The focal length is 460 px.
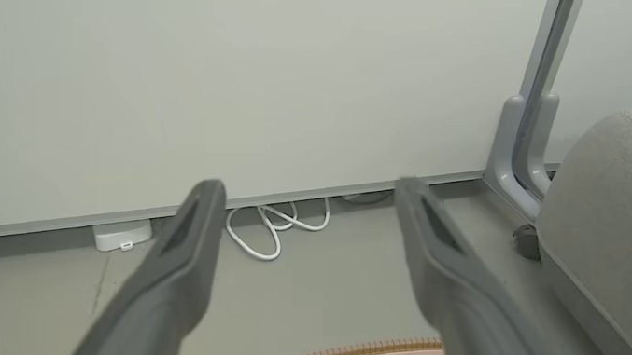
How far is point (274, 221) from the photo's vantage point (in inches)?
34.34

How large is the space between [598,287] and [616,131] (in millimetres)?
200

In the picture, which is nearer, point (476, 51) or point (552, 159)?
point (476, 51)

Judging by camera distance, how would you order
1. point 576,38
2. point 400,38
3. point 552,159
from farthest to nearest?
1. point 552,159
2. point 576,38
3. point 400,38

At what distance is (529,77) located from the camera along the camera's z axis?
0.82 metres

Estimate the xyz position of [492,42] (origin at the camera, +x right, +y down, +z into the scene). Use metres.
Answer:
(0.299, -0.229, 0.752)

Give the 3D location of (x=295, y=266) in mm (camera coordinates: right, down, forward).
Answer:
(-34, 150, 783)

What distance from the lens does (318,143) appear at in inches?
30.57

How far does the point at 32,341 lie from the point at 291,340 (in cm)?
36.1

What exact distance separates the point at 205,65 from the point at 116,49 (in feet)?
0.39

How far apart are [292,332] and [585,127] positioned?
2.371 feet

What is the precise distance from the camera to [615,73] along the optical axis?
2.814 feet

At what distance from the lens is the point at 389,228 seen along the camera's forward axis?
87.2cm

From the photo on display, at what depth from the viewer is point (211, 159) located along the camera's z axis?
0.74m

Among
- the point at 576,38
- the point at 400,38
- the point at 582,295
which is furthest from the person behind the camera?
the point at 576,38

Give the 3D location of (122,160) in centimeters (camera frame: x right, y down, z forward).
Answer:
(-29.7, -2.6, 70.6)

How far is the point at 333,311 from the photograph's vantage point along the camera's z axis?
0.71m

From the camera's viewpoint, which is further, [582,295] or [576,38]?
[576,38]

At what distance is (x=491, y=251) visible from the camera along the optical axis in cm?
83.3

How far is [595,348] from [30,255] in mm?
904

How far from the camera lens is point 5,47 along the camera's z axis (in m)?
0.58

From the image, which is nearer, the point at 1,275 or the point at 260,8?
the point at 260,8

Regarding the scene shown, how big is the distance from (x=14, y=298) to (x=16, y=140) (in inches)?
9.64
